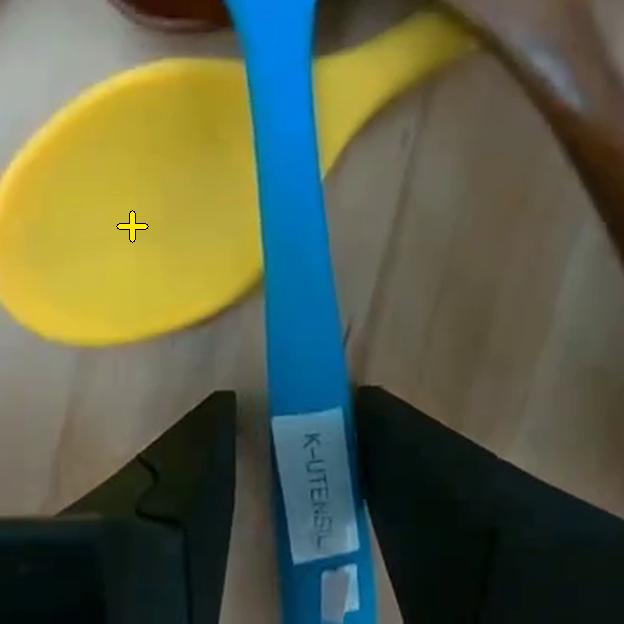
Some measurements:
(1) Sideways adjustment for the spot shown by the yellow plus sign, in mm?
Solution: Left: 31 mm
